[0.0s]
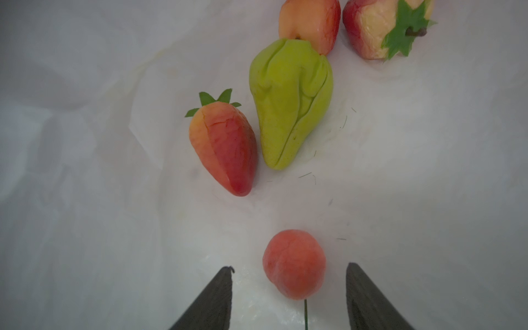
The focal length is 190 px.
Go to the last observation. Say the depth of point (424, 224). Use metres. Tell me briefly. The depth of point (424, 224) is 0.125 m.
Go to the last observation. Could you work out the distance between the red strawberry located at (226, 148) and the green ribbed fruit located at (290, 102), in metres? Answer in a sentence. The direct distance between the red strawberry located at (226, 148) and the green ribbed fruit located at (290, 102) works out to 0.055 m.
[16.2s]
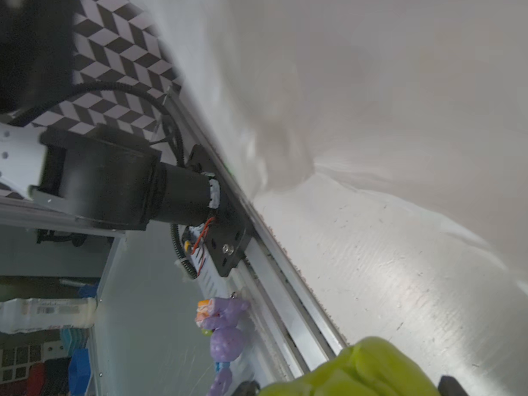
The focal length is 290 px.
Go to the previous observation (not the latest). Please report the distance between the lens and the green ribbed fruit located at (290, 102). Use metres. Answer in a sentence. The distance from the camera to the green ribbed fruit located at (290, 102) is 0.131 m.
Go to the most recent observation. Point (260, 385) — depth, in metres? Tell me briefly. Point (260, 385) has a depth from the camera of 0.255 m.
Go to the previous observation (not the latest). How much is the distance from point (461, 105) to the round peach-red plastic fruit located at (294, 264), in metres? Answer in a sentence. The round peach-red plastic fruit located at (294, 264) lies at a distance from point (461, 105) of about 0.166 m.
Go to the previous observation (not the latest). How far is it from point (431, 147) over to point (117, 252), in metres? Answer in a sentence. In the real scene, point (431, 147) and point (117, 252) are separated by 0.308 m, point to point.
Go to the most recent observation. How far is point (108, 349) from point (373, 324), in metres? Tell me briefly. distance from point (108, 349) to point (373, 324) is roughly 0.570 m
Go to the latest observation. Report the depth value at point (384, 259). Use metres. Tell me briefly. Along the camera's viewing axis, point (384, 259) is 0.179 m out.
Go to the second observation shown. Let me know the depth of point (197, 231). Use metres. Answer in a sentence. Seen from the camera, point (197, 231) lies at a depth of 0.368 m.
